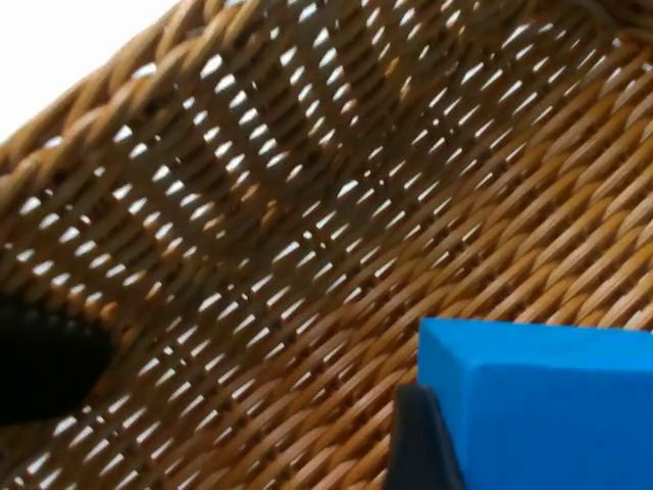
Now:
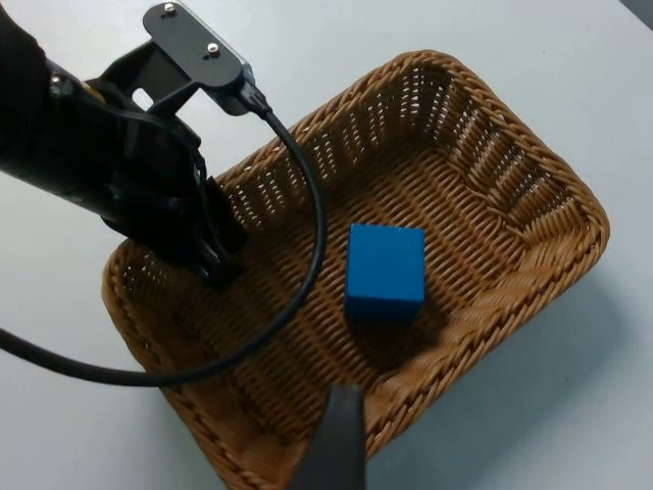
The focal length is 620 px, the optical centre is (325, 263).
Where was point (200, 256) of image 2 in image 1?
moved
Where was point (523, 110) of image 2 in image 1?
out of view
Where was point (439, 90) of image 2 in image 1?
out of view
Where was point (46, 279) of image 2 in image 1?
out of view
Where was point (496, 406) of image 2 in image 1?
out of view
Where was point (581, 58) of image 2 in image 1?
out of view
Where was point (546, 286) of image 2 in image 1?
out of view
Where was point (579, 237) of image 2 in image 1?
out of view
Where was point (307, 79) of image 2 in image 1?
out of view
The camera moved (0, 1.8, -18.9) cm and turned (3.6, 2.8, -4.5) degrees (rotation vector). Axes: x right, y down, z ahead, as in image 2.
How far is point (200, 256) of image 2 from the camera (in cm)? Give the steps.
In image 1: it moved, so can't triangulate
Depth by eye ~ 34.2 cm
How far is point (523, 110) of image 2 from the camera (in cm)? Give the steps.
In image 1: out of view, so can't triangulate
Depth by eye ~ 52.1 cm
